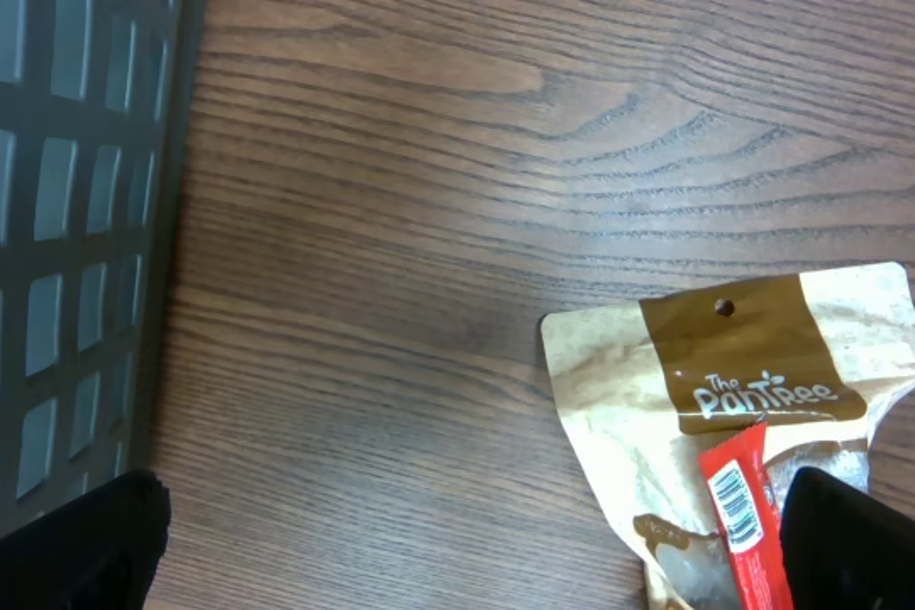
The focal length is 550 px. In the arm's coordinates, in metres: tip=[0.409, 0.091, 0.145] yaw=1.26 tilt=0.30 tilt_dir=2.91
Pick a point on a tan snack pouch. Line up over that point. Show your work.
Tan snack pouch: at (793, 349)
Spot straight below the gripper: (469, 329)
Gap right in the image ≈ 0.137 m
Gap up in the image ≈ -0.004 m
Image right, in the arm's axes = (cos(yaw), sin(yaw)) = (cos(1.26), sin(1.26)) = (0.306, 0.952)
Image up, in the arm's axes = (-sin(yaw), cos(yaw)) = (-0.952, 0.306)
Move = gap right * image right + gap up * image up = 0.137 * (0.306, 0.952) + (-0.004) * (-0.952, 0.306) = (0.046, 0.129) m
New position = tip + move = (0.409, 0.091) + (0.046, 0.129) = (0.455, 0.220) m
Length of the move = sqrt(0.046^2 + 0.129^2) = 0.137 m
Lined up before the move (within 0.02 m)? 0.137 >= 0.02, so no
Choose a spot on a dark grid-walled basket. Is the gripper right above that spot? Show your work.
Dark grid-walled basket: at (56, 77)
Spot straight below the gripper: (469, 329)
Gap right in the image ≈ -0.102 m
Gap up in the image ≈ 0.083 m
Image right, in the arm's axes = (cos(yaw), sin(yaw)) = (cos(1.26), sin(1.26)) = (0.306, 0.952)
Image up, in the arm's axes = (-sin(yaw), cos(yaw)) = (-0.952, 0.306)
Move = gap right * image right + gap up * image up = -0.102 * (0.306, 0.952) + 0.083 * (-0.952, 0.306) = (-0.110, -0.072) m
New position = tip + move = (0.409, 0.091) + (-0.110, -0.072) = (0.299, 0.019) m
Length of the move = sqrt((-0.110)^2 + (-0.072)^2) = 0.131 m
Lined up (within 0.02 m)? 0.131 >= 0.02, so no
